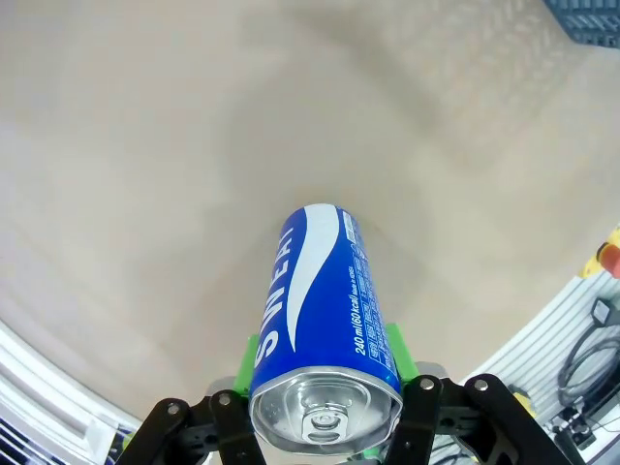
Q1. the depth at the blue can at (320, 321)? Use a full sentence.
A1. In this image, the depth of the blue can at (320, 321) is roughly 0.114 m.

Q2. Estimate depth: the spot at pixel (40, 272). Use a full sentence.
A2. The z-distance from the camera to the spot at pixel (40, 272) is 0.237 m.

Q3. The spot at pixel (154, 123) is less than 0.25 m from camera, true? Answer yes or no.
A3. Yes.

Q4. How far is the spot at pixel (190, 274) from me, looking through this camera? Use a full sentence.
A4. The camera is separated from the spot at pixel (190, 274) by 0.243 m.

